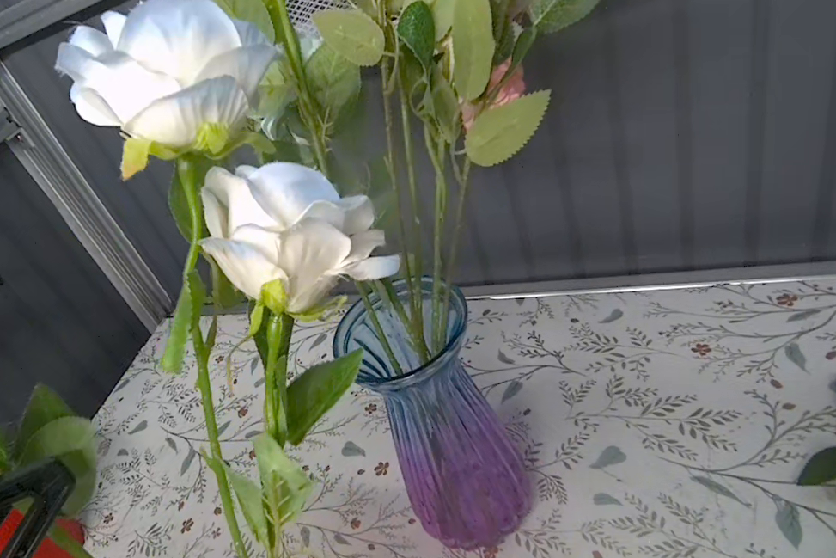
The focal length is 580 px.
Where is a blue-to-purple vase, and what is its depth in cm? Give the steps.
Pixel: (460, 457)
Edge pixels: (392, 307), (479, 547)
Size in the image = √((479 - 392)² + (547 - 307)²) = 255 px
Physical size ≈ 20.9 cm
Depth = focal length · physical size / size in the image = 580 · 20.9 / 255 = 47.5 cm
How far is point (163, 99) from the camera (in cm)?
22.5
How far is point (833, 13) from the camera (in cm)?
45.4
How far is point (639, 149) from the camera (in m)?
0.579
